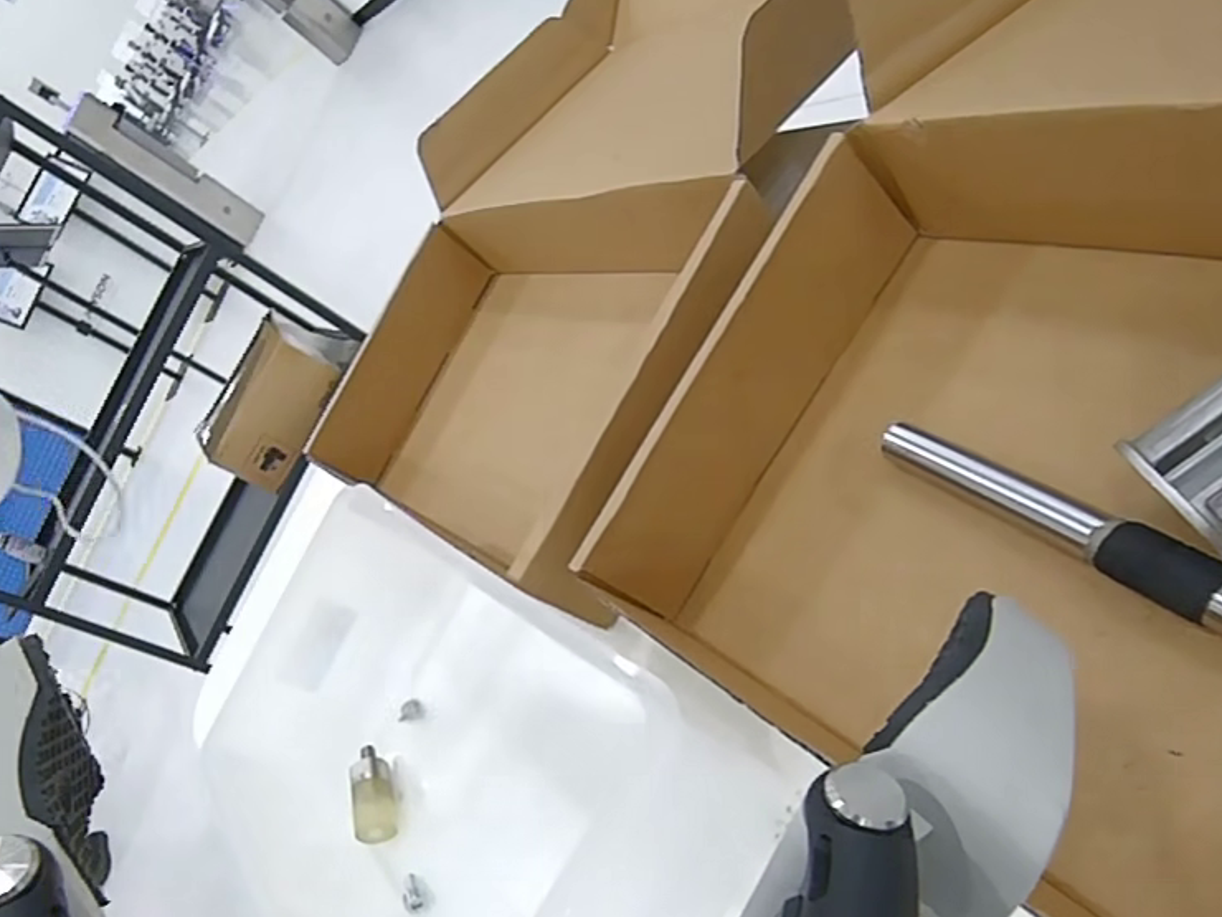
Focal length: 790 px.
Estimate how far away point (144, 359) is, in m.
1.626
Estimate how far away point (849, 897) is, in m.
0.068
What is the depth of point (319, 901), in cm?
49.9
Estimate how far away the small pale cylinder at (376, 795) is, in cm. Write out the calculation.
Physical size ≈ 5.7 cm
Endpoints: (373, 745), (379, 842)
Size in pixels = √((379 - 373)² + (842 - 745)²) = 97 px
Distance from the camera = focal length · physical size / size in pixels = 790 · 5.7 / 97 = 46.4 cm
